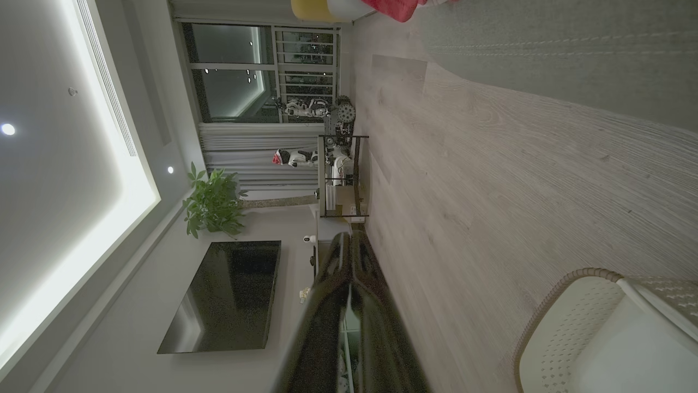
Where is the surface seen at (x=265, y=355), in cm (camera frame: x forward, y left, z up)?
(200.3, 61.0, -115.6)

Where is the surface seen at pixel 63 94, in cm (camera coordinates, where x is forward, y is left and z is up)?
(243.7, 265.4, 95.8)

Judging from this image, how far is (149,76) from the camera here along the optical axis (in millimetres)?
3514

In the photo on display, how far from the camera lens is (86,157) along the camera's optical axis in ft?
8.65

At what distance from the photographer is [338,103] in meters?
3.59

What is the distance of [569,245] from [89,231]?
3561 millimetres

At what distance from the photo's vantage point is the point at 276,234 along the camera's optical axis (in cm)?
316.1

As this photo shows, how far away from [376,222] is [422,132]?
1.22 metres

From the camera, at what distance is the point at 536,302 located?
62.8cm

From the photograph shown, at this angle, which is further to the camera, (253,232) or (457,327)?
(253,232)

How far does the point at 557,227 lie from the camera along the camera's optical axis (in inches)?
22.33

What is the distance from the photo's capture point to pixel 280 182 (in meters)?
4.18

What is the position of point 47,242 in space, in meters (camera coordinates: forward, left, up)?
(2.145, 2.465, -0.363)

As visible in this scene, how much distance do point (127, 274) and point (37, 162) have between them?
4.092 ft

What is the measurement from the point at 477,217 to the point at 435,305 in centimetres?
54.1

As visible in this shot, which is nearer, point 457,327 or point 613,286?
point 613,286

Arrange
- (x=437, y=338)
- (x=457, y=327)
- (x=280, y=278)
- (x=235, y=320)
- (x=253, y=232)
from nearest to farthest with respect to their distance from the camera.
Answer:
(x=457, y=327), (x=437, y=338), (x=235, y=320), (x=280, y=278), (x=253, y=232)

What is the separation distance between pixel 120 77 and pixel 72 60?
1.856 ft

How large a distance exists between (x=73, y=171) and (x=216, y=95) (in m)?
2.15

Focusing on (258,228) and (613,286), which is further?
(258,228)

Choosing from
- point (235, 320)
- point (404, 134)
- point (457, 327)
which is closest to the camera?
point (457, 327)

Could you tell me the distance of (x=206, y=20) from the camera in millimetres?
3294

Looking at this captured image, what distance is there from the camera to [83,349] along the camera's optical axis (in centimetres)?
211.0
